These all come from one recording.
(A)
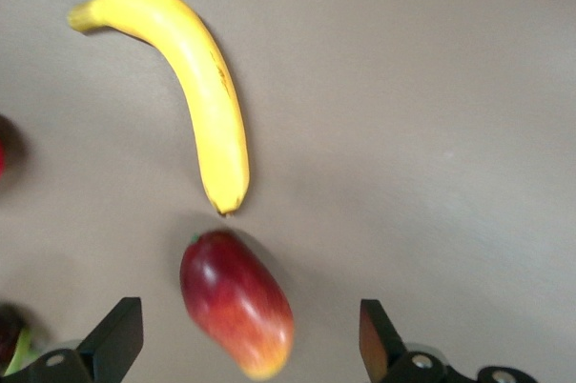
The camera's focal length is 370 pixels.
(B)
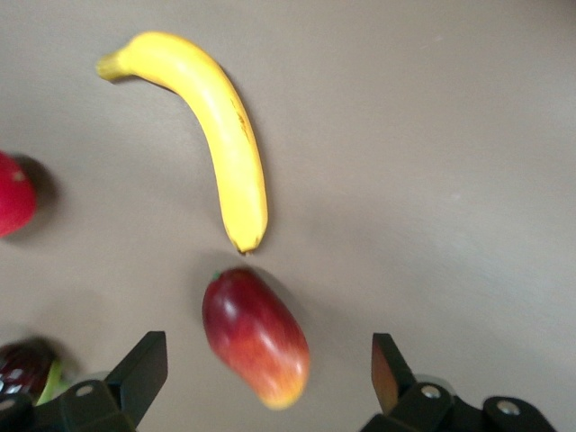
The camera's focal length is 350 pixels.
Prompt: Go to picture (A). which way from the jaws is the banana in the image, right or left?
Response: left

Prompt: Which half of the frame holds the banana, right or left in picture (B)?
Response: left

